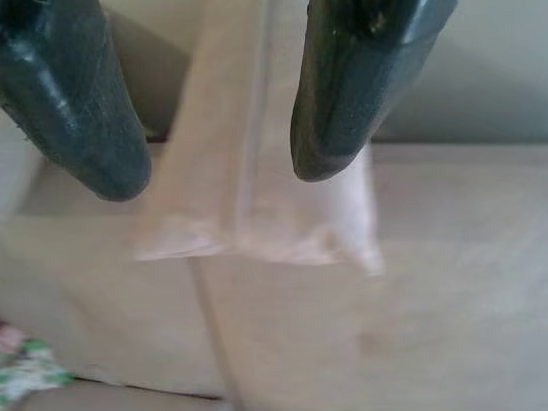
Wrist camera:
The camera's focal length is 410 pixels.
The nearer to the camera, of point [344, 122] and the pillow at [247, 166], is point [344, 122].
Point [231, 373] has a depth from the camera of 921 mm.
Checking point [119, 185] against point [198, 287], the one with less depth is point [119, 185].
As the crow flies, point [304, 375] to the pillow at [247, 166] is 577 mm.
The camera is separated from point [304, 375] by 846 mm.
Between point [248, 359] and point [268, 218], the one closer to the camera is point [268, 218].
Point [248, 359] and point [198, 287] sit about 201 mm from each other.
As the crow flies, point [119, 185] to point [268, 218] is 334 mm.
